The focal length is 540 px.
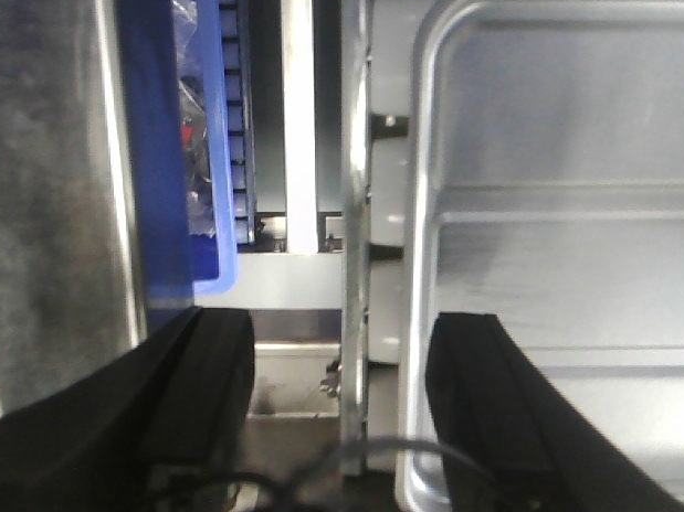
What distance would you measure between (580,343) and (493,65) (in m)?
0.079

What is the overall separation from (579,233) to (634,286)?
2.1cm

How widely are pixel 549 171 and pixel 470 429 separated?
3.01 inches

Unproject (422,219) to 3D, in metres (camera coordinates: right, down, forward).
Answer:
(0.018, -0.009, 0.126)

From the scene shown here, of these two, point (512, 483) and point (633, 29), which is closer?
point (512, 483)

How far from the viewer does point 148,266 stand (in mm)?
134

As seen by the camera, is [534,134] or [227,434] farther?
[534,134]

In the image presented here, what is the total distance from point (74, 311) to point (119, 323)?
0.010 m

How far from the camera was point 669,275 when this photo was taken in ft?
0.478

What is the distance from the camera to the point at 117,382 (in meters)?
0.085

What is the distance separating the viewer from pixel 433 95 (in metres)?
0.122

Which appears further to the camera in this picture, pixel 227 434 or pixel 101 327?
pixel 101 327

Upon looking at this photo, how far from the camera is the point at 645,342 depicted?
0.497 feet

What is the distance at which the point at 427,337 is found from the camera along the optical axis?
138mm

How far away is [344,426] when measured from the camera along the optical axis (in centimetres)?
15.9

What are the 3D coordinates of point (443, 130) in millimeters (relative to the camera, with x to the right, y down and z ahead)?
(24, -30, 130)

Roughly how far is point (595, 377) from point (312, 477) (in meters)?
0.086

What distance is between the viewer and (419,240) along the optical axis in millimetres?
127

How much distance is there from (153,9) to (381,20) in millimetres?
55

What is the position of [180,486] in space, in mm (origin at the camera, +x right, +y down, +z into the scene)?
(-22, 31, 76)

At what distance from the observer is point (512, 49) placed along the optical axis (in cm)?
12.4
